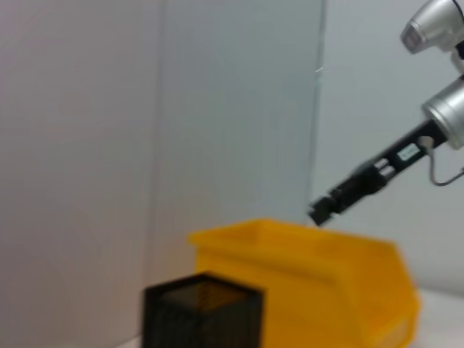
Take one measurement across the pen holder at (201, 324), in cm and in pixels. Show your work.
Real size ~ 9.4 cm
Opposite edges: (142, 319), (261, 319)
Apparent size = 261 - 142 = 119 px
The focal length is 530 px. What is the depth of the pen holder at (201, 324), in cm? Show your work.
Distance = focal length * real size / apparent size = 530 * 9.4 / 119 = 41.9 cm
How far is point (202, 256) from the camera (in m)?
0.565
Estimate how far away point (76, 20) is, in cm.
48.9
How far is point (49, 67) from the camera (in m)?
0.470
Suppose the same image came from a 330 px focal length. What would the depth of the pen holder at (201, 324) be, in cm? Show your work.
Distance = focal length * real size / apparent size = 330 * 9.4 / 119 = 26.1 cm
